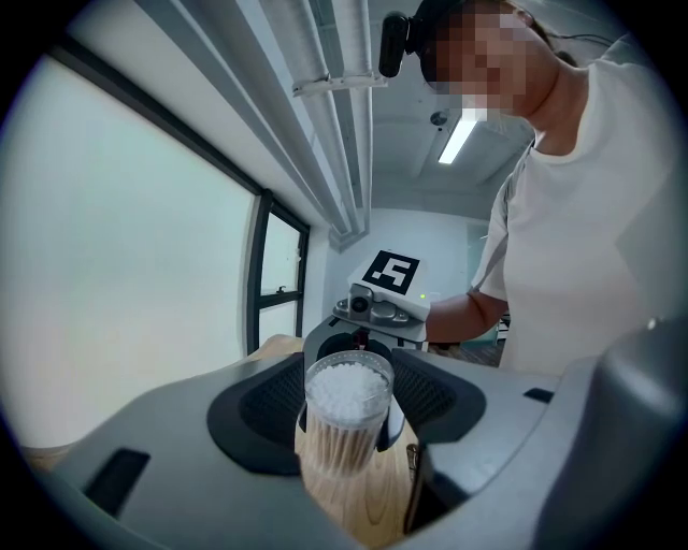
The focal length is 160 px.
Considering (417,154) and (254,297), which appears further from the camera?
(417,154)

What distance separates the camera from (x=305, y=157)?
1.055 m

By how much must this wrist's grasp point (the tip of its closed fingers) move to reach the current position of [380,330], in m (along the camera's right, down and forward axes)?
(0.027, 0.004, 0.050)

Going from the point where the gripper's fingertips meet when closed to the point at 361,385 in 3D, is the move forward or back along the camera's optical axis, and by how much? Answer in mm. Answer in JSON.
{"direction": "back", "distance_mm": 22}

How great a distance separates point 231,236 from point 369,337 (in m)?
1.174

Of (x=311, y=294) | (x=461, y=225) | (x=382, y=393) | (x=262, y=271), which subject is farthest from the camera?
(x=461, y=225)

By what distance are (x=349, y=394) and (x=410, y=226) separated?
3.216m

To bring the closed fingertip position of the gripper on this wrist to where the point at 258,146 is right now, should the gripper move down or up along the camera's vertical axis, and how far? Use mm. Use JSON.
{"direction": "up", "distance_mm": 711}

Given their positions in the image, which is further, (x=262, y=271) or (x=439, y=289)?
(x=439, y=289)

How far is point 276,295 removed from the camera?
4.843ft

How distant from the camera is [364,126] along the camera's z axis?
2.401 ft

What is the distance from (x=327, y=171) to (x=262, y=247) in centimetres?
82.0

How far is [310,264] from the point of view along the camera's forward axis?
6.680 feet

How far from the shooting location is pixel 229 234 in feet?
3.068

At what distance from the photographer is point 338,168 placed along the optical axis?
3.741 ft

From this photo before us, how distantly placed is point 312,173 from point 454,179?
322.5 centimetres

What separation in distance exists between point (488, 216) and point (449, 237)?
1.152 metres

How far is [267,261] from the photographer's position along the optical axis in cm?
133.4

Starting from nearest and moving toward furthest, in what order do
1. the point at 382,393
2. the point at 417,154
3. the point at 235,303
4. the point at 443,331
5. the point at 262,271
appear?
the point at 382,393 < the point at 443,331 < the point at 235,303 < the point at 262,271 < the point at 417,154

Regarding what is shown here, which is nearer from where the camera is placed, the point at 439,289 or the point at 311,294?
the point at 311,294

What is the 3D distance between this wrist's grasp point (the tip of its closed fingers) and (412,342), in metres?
0.069

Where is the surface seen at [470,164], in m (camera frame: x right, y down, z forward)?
(2.318, -2.046, 2.258)

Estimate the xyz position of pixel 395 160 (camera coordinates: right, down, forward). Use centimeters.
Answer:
(88.6, -206.3, 253.7)

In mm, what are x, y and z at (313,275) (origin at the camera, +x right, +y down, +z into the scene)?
(-412, 19, 2022)

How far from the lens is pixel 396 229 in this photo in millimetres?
2927

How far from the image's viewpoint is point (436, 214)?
2.842m

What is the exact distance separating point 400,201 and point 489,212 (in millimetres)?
2025
